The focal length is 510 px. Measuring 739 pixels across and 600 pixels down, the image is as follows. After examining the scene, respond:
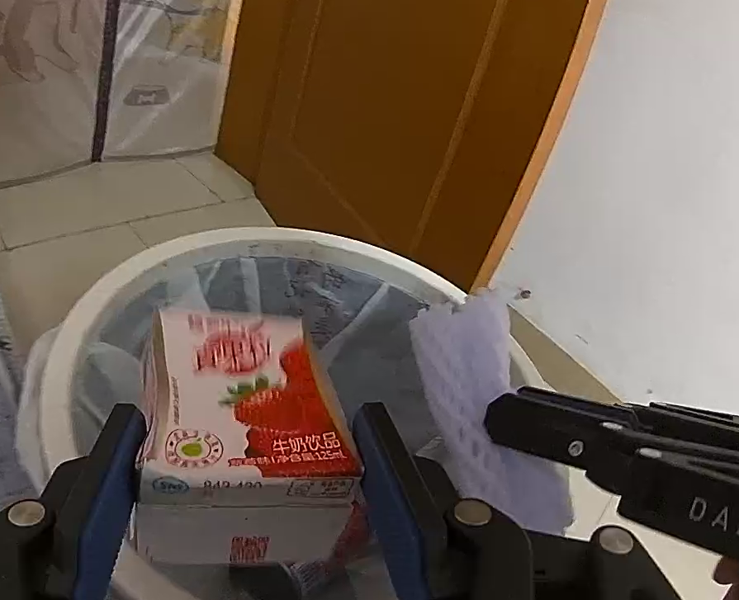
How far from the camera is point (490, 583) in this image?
0.218 feet

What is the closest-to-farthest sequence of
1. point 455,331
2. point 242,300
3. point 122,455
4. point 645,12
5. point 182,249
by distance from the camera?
point 122,455, point 455,331, point 182,249, point 242,300, point 645,12

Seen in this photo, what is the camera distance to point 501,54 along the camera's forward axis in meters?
0.65

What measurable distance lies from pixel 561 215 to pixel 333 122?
0.53 metres

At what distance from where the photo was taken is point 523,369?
0.886 ft

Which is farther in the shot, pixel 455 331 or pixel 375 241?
pixel 375 241

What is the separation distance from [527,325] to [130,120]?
1.19 meters

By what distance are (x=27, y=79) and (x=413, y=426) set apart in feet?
3.98

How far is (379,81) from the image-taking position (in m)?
0.89

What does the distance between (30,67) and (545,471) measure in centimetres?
130.1

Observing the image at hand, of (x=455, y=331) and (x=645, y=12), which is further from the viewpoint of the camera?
(x=645, y=12)

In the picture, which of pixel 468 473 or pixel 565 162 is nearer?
pixel 468 473

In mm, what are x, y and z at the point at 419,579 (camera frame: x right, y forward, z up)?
(10, 73, -44)

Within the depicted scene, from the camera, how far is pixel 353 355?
13.35 inches

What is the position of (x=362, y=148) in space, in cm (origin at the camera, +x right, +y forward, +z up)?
(-0.6, 95.8, 29.1)

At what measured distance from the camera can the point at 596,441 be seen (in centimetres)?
14.2

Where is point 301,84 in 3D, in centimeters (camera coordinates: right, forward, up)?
(-14.2, 110.3, 50.2)

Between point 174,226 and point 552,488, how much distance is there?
116.6 cm

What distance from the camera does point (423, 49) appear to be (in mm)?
777

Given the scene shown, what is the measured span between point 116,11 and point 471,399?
4.213 ft

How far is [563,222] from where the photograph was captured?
1056mm

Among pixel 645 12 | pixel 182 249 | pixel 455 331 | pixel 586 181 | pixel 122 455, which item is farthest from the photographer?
pixel 586 181

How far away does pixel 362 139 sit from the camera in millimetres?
955
